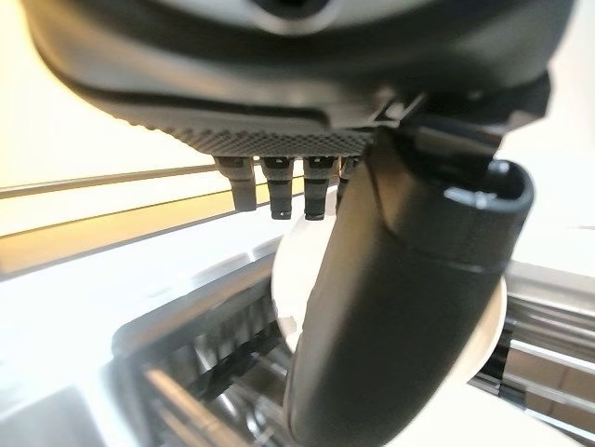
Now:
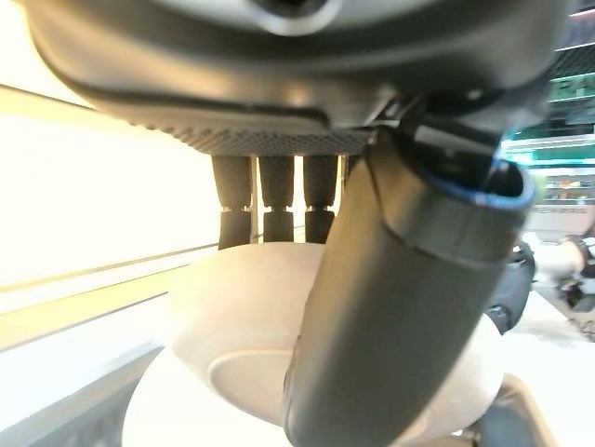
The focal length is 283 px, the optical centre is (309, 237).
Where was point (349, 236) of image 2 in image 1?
moved
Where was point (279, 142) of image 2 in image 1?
on the gripper
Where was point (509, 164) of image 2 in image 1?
on the gripper
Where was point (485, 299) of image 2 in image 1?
on the gripper
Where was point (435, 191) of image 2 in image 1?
on the gripper
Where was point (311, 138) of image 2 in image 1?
on the gripper
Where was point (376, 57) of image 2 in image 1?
on the gripper
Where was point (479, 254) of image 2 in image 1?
on the gripper
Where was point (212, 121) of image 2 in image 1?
on the gripper
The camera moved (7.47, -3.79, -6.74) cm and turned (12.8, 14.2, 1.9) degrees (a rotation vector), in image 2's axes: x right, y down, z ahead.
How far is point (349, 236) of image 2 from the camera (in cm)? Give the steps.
In image 1: it moved, so can't triangulate
Depth ≈ 6.6 cm
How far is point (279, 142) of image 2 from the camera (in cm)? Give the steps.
In image 1: it moves with the camera, so can't triangulate
Depth ≈ 7.9 cm
